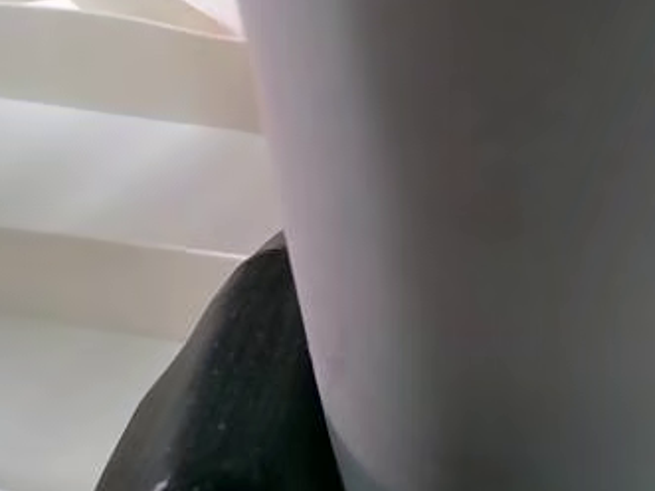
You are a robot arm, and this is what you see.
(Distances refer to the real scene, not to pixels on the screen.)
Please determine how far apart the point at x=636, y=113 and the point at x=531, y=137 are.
That's roughly 0.007 m.
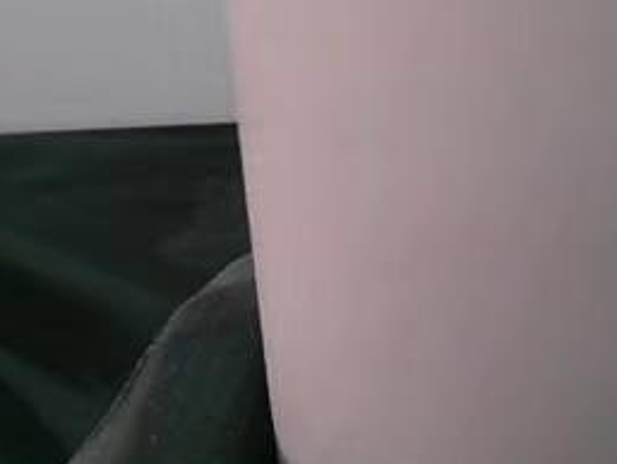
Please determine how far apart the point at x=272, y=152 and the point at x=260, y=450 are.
That's roughly 0.020 m.
